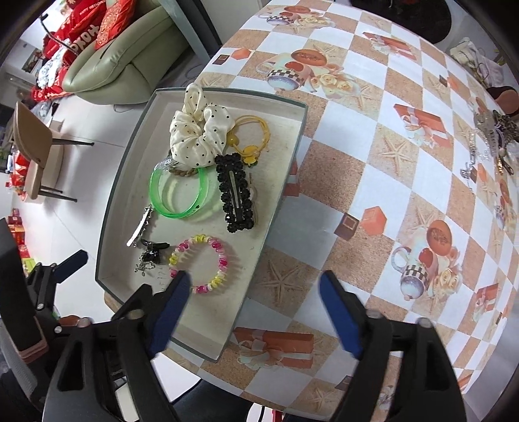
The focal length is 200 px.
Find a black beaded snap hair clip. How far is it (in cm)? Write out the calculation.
Pixel: (235, 191)
Opposite edges: (228, 154), (241, 230)
Apparent span = sqrt((241 - 228)**2 + (230 - 154)**2) = 77 px
True span ~ 7.8 cm
Depth = focal length * true span / apparent span = 200 * 7.8 / 77 = 20.3 cm
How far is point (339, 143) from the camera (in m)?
0.197
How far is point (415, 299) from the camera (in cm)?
16.7
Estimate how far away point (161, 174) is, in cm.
22.3
